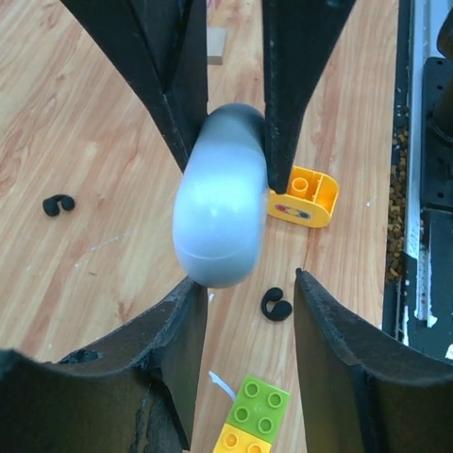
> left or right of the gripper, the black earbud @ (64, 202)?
In this image, the black earbud @ (64, 202) sits on the gripper's left.
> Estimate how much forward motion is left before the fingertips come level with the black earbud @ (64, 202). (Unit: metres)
Projected onto the approach axis, the distance from the fingertips to the black earbud @ (64, 202) comes to 0.169 m.
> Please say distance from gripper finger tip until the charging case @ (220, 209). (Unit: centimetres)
The gap between the jaw tips and the charging case @ (220, 209) is about 5.3 cm.
